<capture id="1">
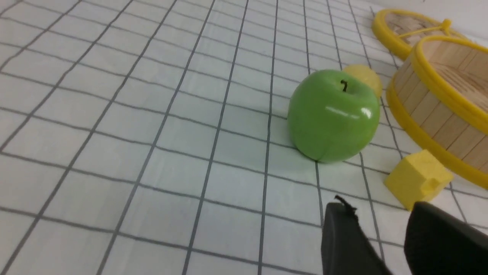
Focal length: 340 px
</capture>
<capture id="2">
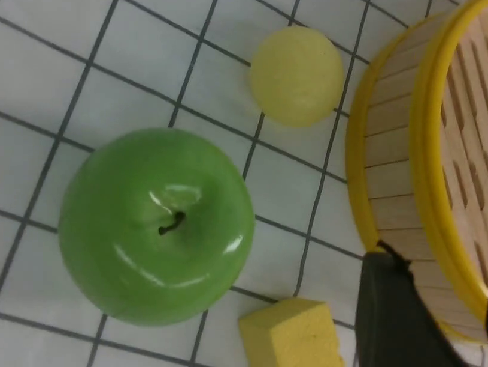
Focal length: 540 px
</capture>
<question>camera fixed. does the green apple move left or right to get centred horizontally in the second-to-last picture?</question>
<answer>Left.</answer>
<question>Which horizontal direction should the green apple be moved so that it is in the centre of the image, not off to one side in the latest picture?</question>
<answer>Right.</answer>
